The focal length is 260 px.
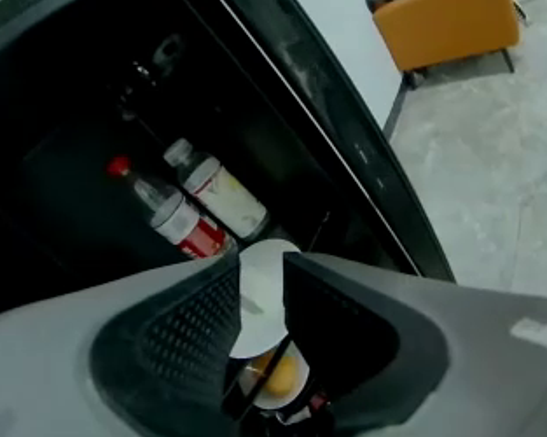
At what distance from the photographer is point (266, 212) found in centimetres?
41.4

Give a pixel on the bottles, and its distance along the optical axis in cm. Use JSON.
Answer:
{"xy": [180, 224], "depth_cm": 35.3}

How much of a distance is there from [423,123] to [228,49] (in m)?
1.340

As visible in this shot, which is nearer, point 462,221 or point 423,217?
point 423,217

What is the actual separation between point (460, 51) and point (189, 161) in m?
1.469

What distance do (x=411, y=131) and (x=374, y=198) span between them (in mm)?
1167

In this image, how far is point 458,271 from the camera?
0.806 metres

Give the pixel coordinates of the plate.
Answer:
[263,287]

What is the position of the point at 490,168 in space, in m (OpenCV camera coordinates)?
(0.847, -0.134, 0.883)

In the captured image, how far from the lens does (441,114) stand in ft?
3.819

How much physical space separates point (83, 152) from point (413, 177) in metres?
1.186

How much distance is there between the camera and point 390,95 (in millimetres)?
1268

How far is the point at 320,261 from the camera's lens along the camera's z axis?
105mm

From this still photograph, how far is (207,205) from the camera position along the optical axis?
36.3 centimetres

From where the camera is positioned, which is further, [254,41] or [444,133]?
[444,133]

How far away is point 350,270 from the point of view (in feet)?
0.311

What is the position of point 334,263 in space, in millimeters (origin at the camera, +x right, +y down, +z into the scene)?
(23, 17, 103)

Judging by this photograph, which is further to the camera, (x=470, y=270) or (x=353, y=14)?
(x=353, y=14)

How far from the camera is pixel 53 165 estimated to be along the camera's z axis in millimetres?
287
